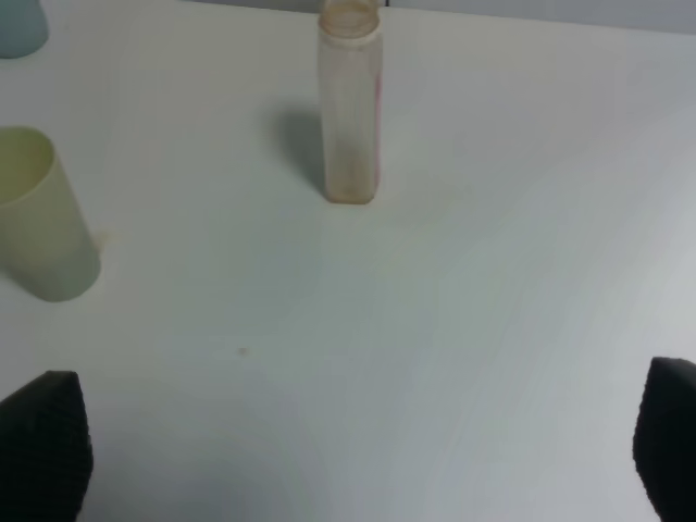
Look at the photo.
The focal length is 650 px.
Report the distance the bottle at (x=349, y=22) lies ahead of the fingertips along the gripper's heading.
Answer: approximately 0.318 m
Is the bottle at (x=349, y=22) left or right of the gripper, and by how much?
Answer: 0.001 m left
